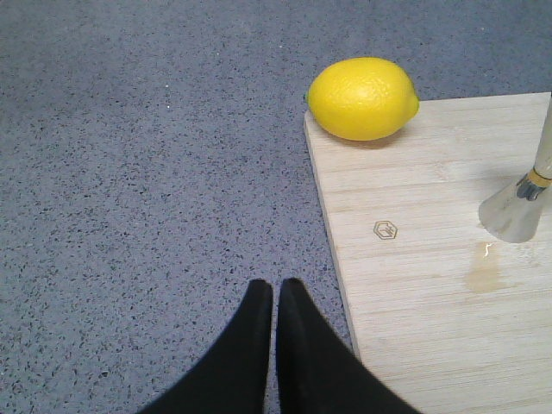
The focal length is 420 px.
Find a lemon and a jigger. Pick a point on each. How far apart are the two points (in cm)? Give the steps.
Lemon: pixel (363, 98), depth ≈ 32.4 cm
Jigger: pixel (511, 213), depth ≈ 30.1 cm
Offset across the image ≈ 13.1 cm
Depth offset = 32.4 − 30.1 = 2.3 cm
Total distance = √(offset across the image² + depth offset²) = √(13.1² + 2.3²) = 13.3 cm
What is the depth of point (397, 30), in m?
0.512
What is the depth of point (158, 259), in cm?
31.9
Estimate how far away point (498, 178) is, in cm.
34.6
